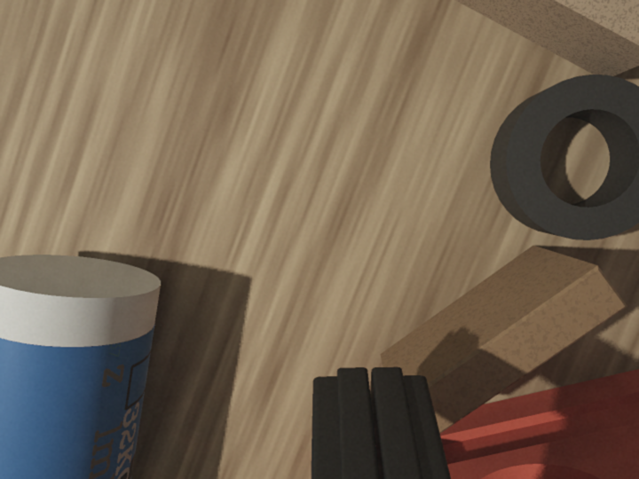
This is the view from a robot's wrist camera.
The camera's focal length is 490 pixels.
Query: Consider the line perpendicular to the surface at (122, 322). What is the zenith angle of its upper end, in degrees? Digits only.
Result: 62
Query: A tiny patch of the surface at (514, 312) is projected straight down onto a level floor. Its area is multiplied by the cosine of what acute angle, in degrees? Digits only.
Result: 90
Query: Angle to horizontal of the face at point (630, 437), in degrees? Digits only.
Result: 90
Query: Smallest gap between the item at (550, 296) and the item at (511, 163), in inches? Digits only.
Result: 0.2
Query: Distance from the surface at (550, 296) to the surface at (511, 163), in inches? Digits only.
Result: 1.9
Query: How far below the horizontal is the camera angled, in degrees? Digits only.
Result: 83
